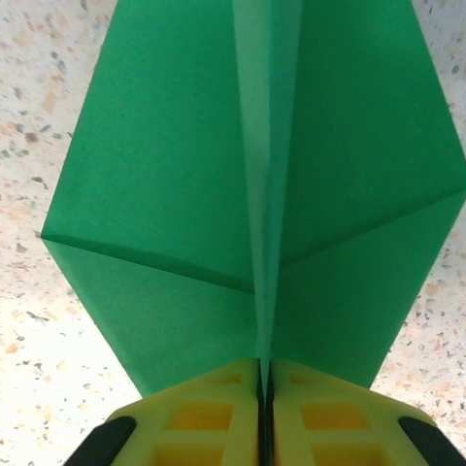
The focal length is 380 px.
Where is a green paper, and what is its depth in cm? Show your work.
Location: (263, 186)
Opposite edges: (54, 197), (465, 197)
Apparent span = 465 - 54 = 411 px
Real span ≈ 12.0 cm
Distance = focal length * real span / apparent span = 380 * 12.0 / 411 = 11.1 cm
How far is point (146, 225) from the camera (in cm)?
11.1
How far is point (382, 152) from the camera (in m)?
0.103
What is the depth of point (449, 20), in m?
0.104
